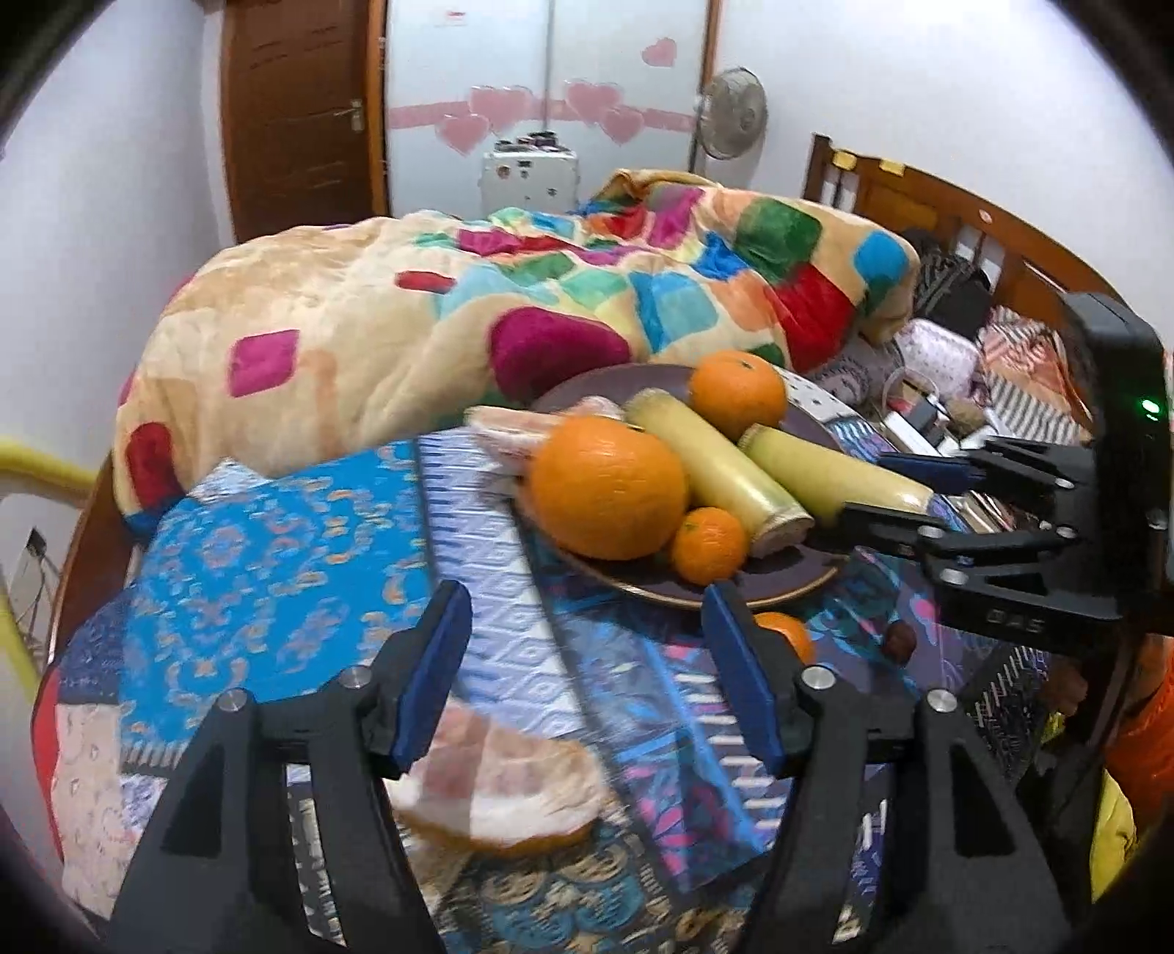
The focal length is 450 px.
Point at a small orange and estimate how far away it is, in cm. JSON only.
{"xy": [735, 389], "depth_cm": 24.4}
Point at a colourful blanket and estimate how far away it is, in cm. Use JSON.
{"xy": [312, 346], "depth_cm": 40.6}
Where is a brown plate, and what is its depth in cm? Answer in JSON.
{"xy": [768, 581], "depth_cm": 18.4}
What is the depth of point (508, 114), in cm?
142.8
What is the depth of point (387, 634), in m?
0.17
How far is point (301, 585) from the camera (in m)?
0.19
